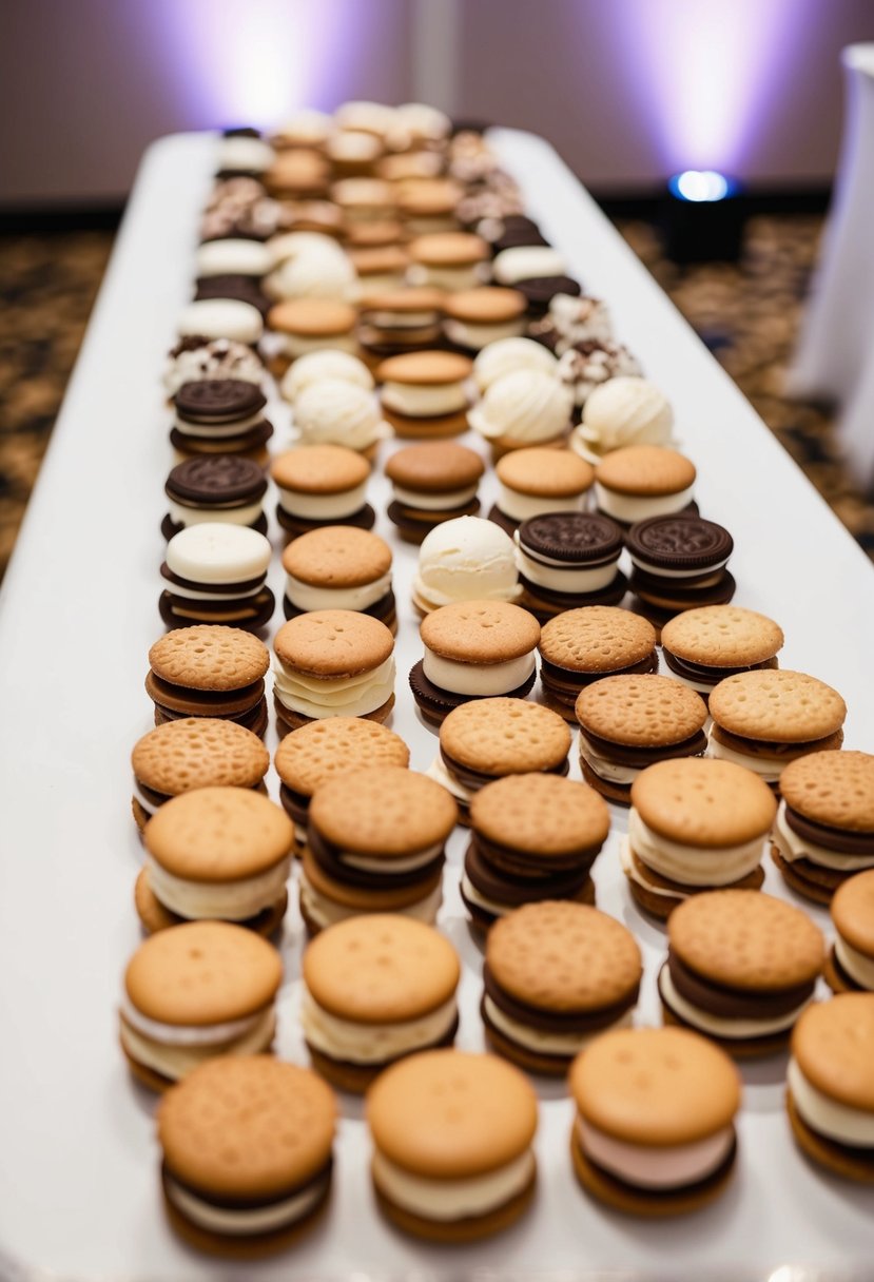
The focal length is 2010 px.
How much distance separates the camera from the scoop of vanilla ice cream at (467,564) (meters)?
About 0.891 m.
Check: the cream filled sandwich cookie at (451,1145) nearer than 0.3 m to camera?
No.
